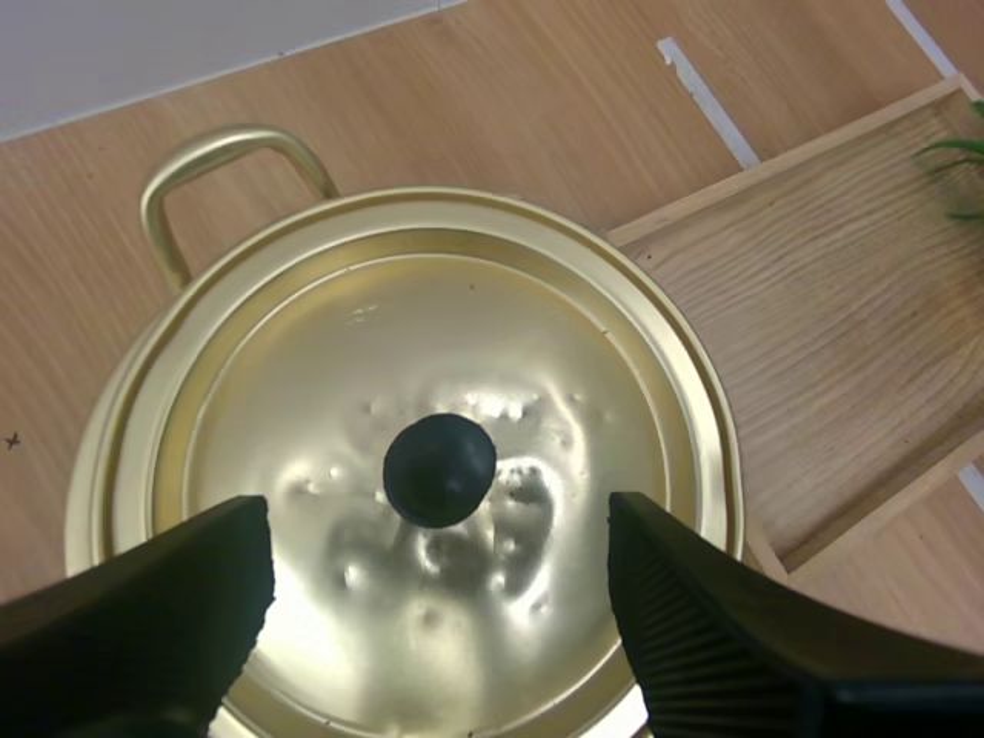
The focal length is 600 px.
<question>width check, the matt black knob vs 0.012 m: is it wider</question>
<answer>yes</answer>
